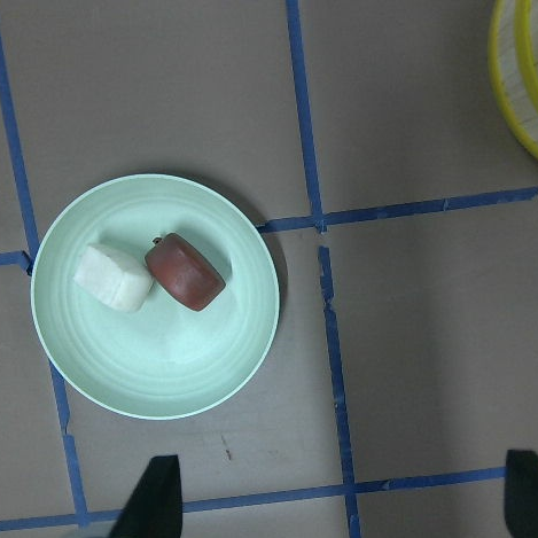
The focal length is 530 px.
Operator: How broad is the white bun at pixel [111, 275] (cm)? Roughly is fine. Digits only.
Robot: 6
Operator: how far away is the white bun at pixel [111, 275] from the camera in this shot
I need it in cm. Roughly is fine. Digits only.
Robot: 41
